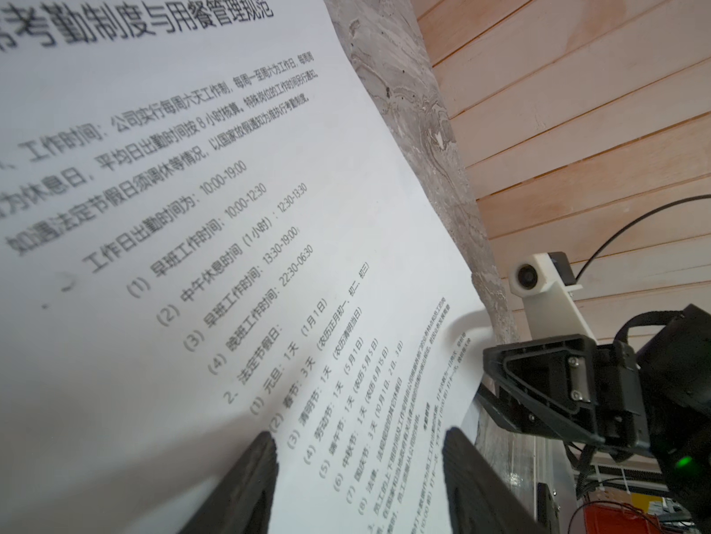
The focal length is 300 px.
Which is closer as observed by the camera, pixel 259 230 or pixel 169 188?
pixel 169 188

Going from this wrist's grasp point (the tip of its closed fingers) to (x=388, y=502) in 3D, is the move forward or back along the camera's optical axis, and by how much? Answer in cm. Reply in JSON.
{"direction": "forward", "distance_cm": 4.4}

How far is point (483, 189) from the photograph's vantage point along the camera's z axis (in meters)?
0.459

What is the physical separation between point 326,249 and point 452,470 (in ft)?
0.305

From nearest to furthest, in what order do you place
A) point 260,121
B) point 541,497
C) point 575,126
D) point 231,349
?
point 231,349 → point 260,121 → point 541,497 → point 575,126

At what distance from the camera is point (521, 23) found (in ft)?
1.180

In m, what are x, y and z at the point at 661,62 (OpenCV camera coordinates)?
(0.332, -0.207, 0.326)

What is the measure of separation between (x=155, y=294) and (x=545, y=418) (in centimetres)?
23.0

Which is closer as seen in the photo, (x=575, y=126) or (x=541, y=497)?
(x=541, y=497)

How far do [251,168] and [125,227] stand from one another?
49 mm

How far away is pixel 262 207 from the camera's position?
115 mm

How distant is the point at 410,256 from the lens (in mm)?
207

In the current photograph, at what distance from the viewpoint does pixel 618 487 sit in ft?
1.780

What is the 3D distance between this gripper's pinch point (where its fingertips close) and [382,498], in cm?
6.3

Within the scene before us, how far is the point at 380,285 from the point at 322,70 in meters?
0.116

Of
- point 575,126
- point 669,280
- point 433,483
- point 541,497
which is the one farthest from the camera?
point 669,280

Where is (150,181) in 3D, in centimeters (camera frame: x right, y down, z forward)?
(-5.8, -2.3, 8.6)

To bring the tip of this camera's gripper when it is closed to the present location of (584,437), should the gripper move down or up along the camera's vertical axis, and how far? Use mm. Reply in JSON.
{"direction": "down", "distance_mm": 48}

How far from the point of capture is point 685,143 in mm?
346

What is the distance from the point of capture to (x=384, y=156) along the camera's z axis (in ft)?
0.677

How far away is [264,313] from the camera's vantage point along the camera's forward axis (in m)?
0.106

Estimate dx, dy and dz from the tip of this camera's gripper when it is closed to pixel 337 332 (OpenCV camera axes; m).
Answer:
(-0.008, -0.026, 0.041)

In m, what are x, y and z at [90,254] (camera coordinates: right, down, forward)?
(-0.063, -0.003, 0.072)

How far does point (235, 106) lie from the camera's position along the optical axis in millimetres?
115

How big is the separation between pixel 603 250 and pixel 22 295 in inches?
22.17

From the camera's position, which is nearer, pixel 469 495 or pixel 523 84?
pixel 469 495

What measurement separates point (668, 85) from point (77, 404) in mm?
532
